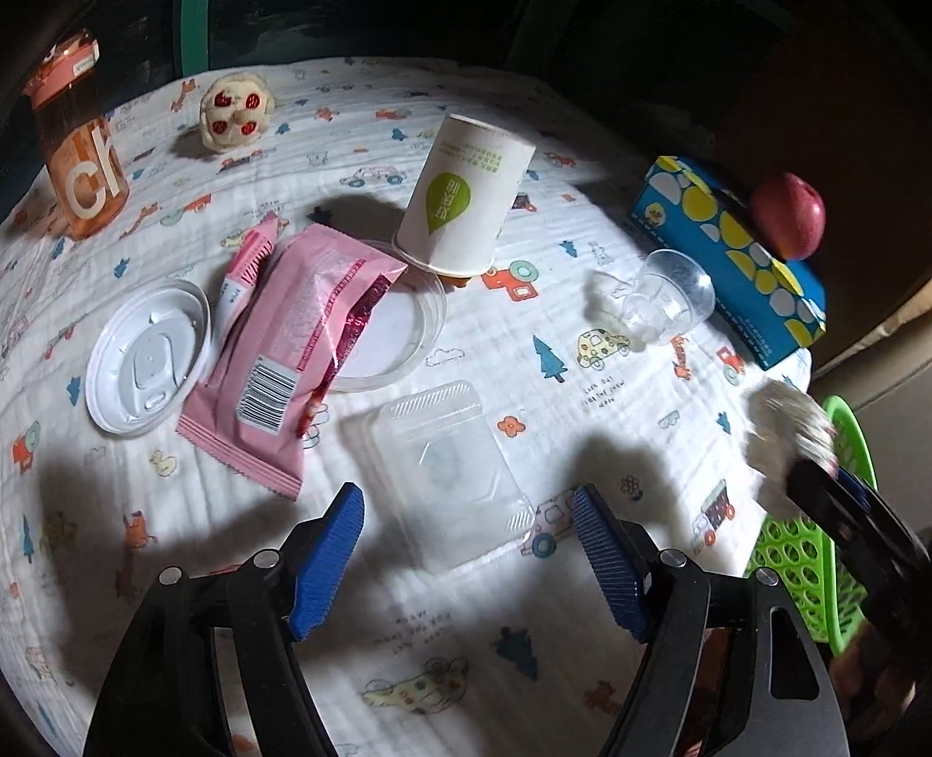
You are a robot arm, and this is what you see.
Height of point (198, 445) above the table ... 0.000 m
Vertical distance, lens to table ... 0.164 m
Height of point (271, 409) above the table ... 0.020 m
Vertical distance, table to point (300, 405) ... 0.019 m
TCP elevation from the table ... 0.034 m
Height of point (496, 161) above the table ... 0.081 m
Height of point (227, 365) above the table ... 0.023 m
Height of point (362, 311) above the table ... 0.029 m
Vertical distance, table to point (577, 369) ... 0.000 m
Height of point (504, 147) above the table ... 0.089 m
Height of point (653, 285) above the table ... 0.038 m
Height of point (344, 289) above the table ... 0.040 m
